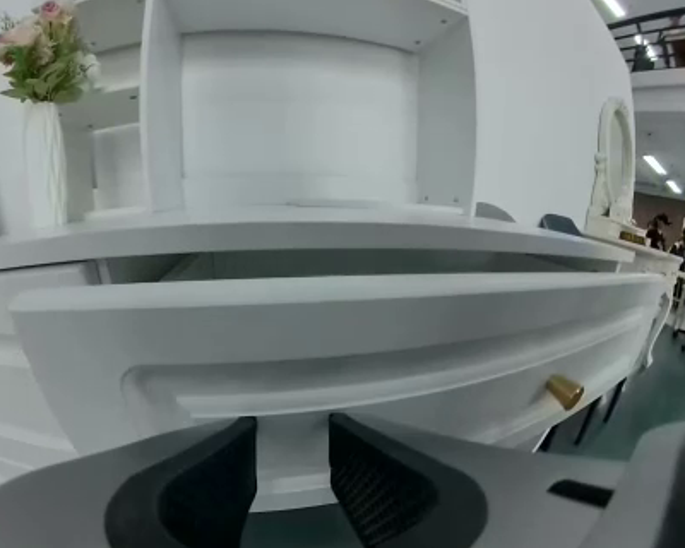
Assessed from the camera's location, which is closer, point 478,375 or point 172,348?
point 172,348

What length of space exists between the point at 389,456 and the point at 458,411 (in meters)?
0.08

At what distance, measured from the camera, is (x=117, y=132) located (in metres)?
0.50

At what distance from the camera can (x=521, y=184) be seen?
963 millimetres

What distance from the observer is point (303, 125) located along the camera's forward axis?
667 mm

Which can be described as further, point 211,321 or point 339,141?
point 339,141

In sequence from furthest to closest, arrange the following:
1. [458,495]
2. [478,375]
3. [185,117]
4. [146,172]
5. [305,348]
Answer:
[185,117], [146,172], [478,375], [305,348], [458,495]

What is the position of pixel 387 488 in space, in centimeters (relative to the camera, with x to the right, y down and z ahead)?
(1.6, 6.4, 6.4)

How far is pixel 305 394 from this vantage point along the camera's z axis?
0.10m

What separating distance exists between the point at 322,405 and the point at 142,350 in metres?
0.08

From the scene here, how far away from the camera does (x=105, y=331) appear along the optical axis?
2.80 inches

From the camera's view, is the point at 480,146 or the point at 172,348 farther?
the point at 480,146

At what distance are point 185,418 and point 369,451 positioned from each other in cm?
8.0

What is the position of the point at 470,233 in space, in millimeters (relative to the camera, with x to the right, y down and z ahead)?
(87, -28, 173)

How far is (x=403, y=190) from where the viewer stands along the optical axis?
2.643 ft

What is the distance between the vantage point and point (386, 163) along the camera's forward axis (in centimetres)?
76.8

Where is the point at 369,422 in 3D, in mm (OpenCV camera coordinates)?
(12, 58, 94)

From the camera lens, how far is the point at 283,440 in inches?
3.94

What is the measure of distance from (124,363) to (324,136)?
749 millimetres

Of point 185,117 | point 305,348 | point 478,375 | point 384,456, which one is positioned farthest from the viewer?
point 185,117

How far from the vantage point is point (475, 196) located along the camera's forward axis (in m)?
0.60

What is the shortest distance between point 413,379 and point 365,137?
75.7 centimetres

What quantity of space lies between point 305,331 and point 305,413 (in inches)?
1.51
